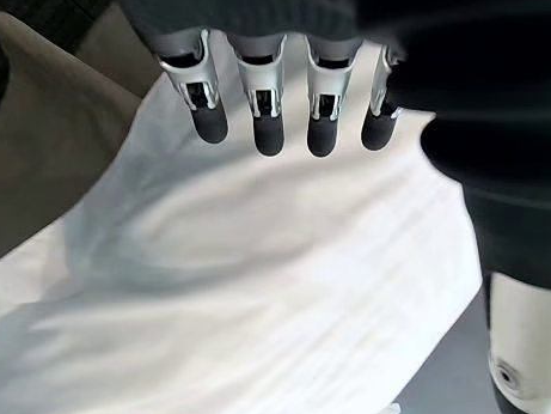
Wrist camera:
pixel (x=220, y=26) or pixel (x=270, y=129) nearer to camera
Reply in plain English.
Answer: Measured from the camera, the closer of pixel (x=220, y=26) and pixel (x=270, y=129) is pixel (x=220, y=26).
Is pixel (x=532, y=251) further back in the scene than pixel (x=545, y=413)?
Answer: no
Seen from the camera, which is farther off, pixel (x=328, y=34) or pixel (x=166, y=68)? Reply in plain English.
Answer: In this photo, of pixel (x=328, y=34) and pixel (x=166, y=68), the more distant one is pixel (x=166, y=68).
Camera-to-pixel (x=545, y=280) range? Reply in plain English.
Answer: Relative to the camera, pixel (x=545, y=280) sits at a depth of 69 mm.
